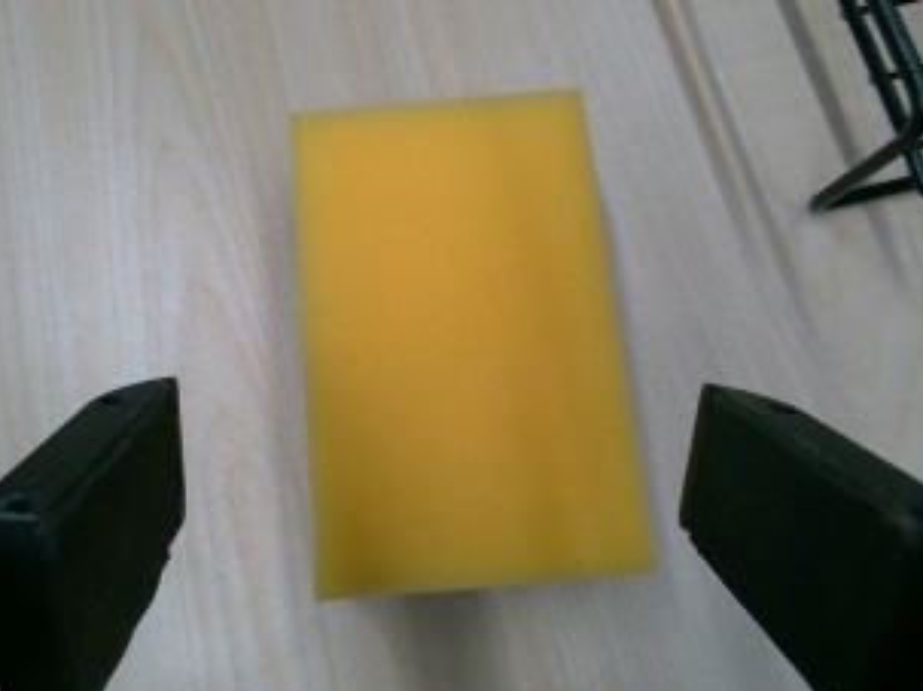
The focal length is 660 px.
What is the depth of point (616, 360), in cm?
14.1
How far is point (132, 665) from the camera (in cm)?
16.4
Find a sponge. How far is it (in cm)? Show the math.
Pixel: (470, 345)
Endpoints: (446, 104), (486, 587)
Apparent size = √((486 - 446)² + (587 - 104)²) = 485 px
Physical size ≈ 10.7 cm
Depth = focal length · physical size / apparent size = 660 · 10.7 / 485 = 14.6 cm
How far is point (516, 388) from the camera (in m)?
0.140
